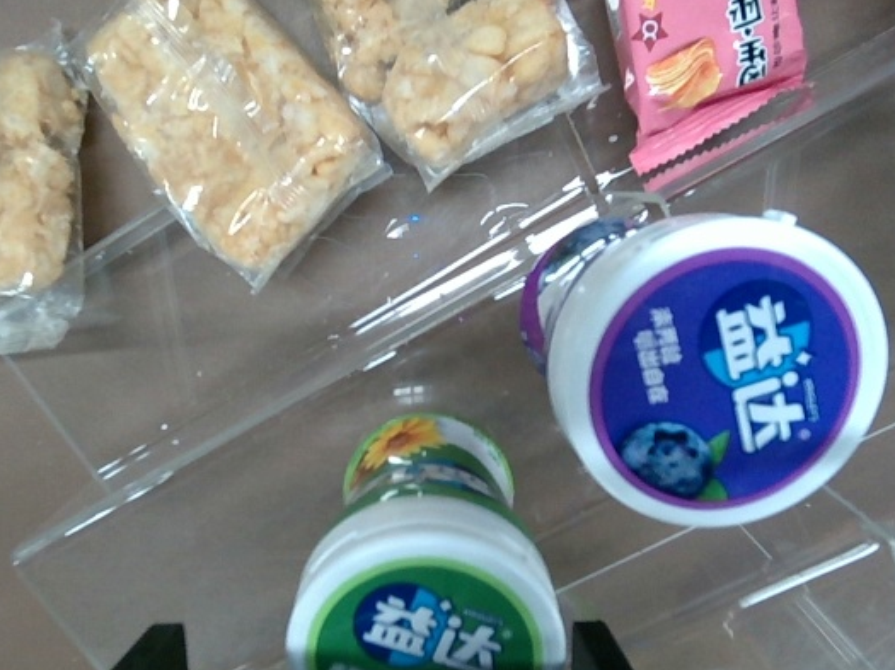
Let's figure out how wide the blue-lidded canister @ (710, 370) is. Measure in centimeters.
5.6
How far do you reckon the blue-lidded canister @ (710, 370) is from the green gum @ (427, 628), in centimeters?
6.9
